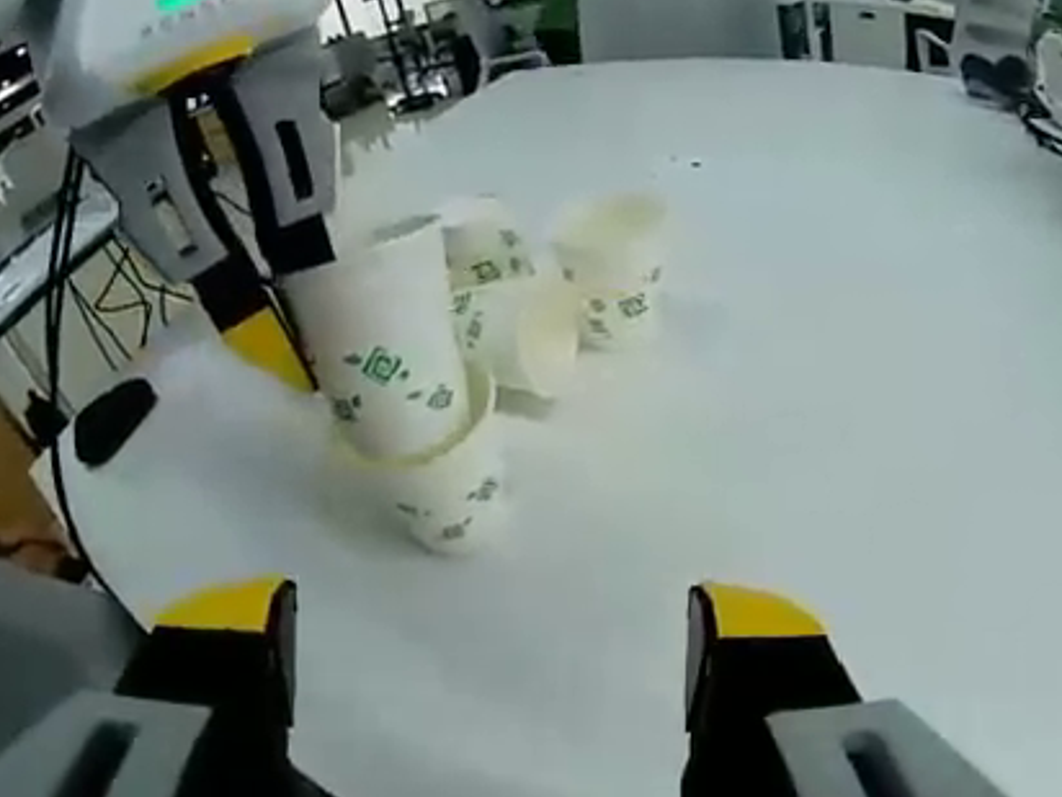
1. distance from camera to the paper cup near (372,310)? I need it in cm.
17.7cm.
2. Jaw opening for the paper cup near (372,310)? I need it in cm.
5.4cm.
